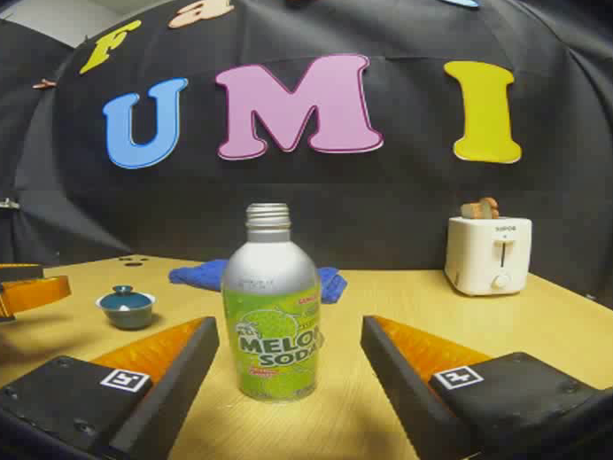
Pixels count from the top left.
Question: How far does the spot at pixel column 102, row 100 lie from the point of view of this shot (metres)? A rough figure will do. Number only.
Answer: 0.63

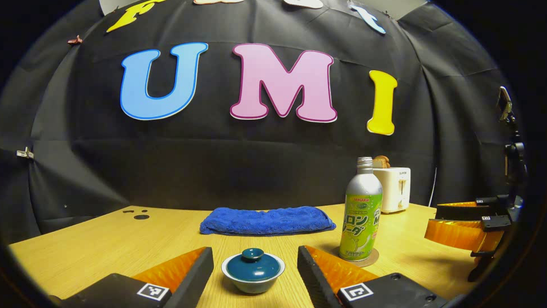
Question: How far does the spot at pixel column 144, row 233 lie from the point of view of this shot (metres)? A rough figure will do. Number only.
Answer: 0.32

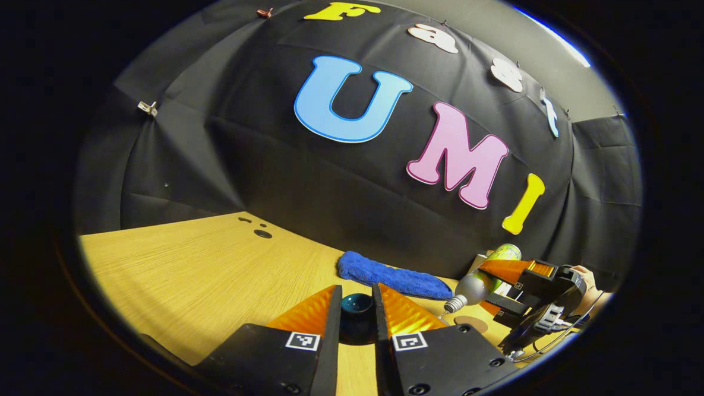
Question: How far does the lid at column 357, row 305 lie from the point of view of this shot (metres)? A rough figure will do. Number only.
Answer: 0.11

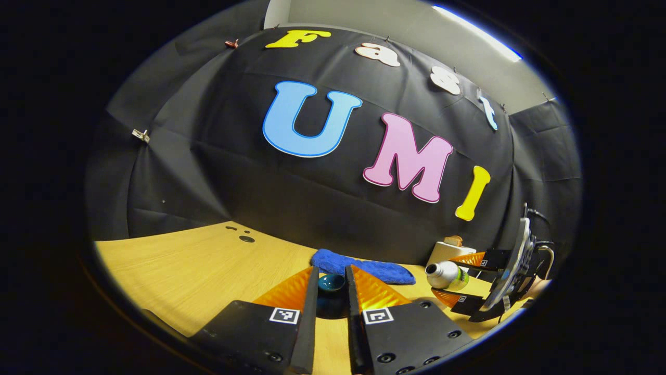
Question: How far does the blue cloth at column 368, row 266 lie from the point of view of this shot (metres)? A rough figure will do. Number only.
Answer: 0.50

